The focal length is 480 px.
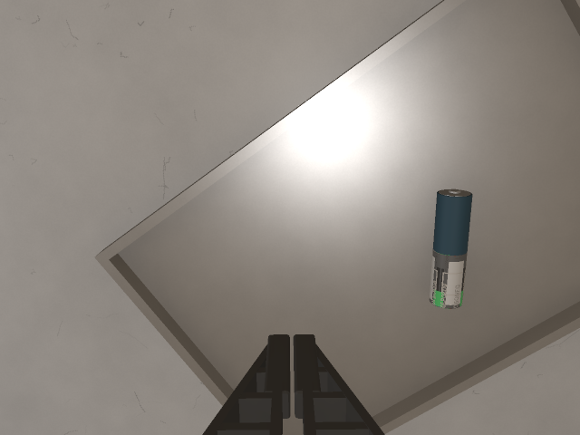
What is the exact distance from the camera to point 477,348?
300 mm

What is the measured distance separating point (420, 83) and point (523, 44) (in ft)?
0.177

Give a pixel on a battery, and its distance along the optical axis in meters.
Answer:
(449, 247), 0.264 meters

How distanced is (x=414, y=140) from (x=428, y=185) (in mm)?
27

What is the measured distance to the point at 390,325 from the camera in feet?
0.976

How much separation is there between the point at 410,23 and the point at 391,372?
0.674 ft

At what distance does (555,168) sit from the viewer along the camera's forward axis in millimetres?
268

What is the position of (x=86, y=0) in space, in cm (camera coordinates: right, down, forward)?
(-10.7, -11.4, 25.4)

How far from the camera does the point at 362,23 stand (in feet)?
0.830

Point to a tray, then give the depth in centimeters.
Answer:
[368,212], 27.8 centimeters

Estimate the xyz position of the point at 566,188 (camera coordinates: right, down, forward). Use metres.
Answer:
(0.153, -0.016, 0.271)

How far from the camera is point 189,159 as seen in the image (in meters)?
0.275

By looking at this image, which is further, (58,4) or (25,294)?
(25,294)

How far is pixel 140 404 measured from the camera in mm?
322

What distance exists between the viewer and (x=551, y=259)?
283mm

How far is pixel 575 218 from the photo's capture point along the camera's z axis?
0.276 meters

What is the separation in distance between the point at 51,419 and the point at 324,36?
0.997 feet

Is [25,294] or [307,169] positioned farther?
[25,294]

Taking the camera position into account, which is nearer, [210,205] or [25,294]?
[210,205]
